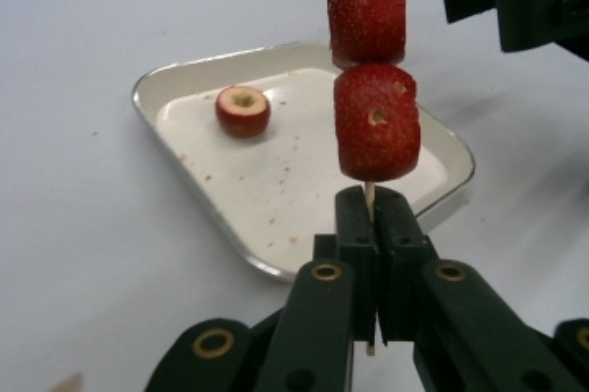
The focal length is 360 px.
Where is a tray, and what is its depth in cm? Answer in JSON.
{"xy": [265, 180], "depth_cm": 18.0}
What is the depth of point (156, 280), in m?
0.138
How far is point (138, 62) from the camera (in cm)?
22.2
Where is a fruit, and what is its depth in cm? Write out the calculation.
Pixel: (375, 89)
Opposite edges: (377, 64), (377, 180)
Apparent span = 180 − 64 = 116 px
Physical span ≈ 2.8 cm
Depth = focal length × physical span / apparent span = 360 × 2.8 / 116 = 8.7 cm
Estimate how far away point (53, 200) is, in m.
0.149
